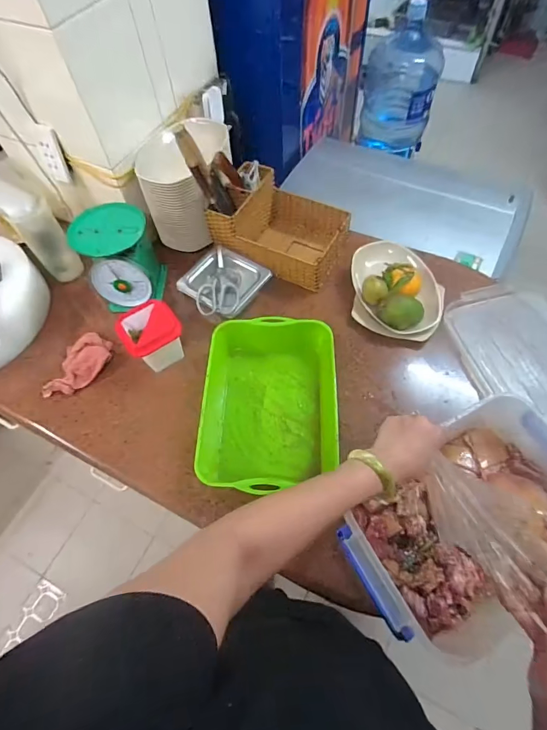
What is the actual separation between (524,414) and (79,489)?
1.59 m

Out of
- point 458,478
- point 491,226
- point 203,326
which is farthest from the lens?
point 491,226

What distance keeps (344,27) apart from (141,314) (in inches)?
50.16

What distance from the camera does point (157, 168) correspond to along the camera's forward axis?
88.4cm

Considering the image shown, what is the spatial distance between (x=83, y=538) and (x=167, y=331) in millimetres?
1137

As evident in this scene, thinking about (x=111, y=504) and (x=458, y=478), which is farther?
(x=111, y=504)

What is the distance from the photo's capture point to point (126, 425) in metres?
0.80

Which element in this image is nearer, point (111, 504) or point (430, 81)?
point (430, 81)

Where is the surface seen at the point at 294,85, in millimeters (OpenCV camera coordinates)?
(66, -871, 1209)

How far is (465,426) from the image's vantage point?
72.4cm

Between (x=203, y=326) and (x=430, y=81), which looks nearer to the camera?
(x=203, y=326)

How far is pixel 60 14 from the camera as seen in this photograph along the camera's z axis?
64.7 cm

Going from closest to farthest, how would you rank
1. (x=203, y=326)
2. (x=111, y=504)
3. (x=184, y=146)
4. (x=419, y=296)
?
(x=184, y=146) → (x=419, y=296) → (x=203, y=326) → (x=111, y=504)

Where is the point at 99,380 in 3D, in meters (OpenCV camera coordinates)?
(-0.384, 0.033, 0.859)

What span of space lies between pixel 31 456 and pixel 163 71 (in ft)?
4.75

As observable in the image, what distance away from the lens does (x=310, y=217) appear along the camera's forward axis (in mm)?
1035

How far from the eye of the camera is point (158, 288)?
953 mm

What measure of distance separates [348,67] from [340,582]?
171.5 centimetres

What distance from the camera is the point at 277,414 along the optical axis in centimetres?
79.1

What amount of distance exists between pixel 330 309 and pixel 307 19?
0.86 meters

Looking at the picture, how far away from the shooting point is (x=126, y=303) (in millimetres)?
920

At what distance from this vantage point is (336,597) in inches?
25.32

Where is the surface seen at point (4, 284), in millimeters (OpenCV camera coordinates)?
(-609, -183, 879)
